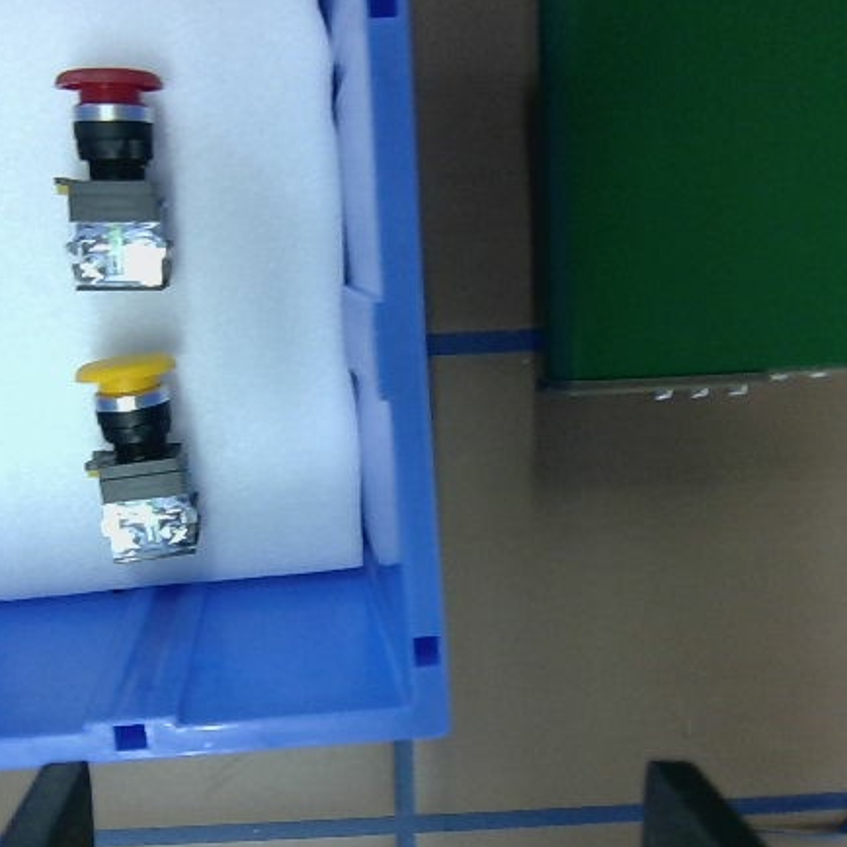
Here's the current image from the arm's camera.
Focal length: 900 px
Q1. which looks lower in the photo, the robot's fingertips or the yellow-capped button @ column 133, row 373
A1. The robot's fingertips

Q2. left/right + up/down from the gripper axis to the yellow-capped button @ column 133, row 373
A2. Left 78 mm / up 67 mm

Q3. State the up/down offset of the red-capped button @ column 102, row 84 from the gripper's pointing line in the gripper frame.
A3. Up 167 mm

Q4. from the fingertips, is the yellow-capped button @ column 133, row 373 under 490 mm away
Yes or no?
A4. Yes

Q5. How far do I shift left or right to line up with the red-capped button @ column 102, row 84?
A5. Left 84 mm

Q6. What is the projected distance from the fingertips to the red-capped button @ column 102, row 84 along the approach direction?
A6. 172 mm

